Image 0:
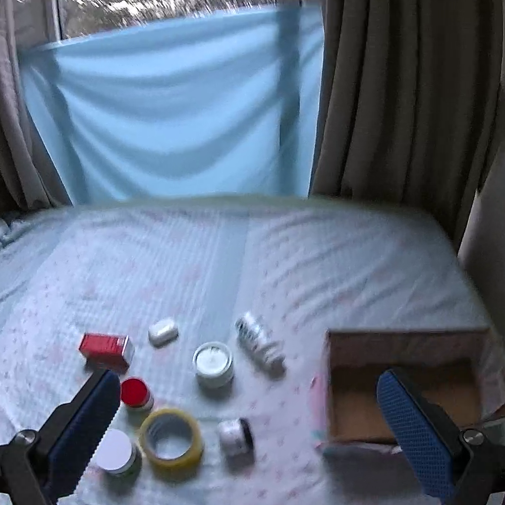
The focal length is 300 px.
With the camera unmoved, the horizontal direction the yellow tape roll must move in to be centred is right.
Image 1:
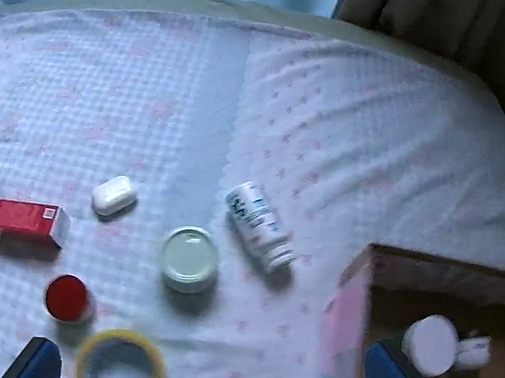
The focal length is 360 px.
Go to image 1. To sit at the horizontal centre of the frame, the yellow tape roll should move right.
